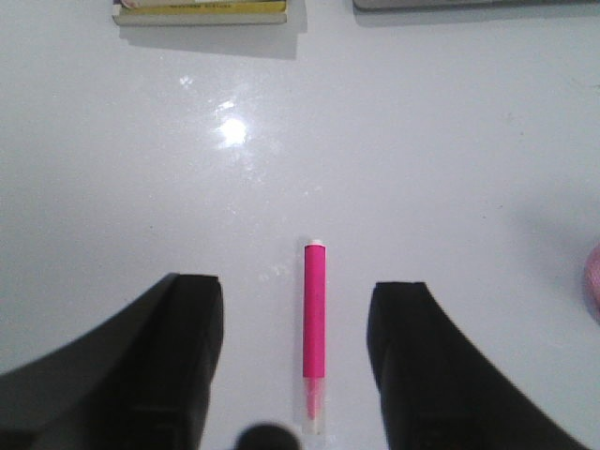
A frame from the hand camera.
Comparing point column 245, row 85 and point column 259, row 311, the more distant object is point column 245, row 85.
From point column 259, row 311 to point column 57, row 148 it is 21 centimetres.
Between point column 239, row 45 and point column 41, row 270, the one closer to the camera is point column 41, row 270.
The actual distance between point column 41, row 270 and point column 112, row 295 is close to 6 centimetres.
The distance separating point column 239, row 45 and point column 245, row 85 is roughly 4 centimetres.
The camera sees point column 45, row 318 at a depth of 34 centimetres.
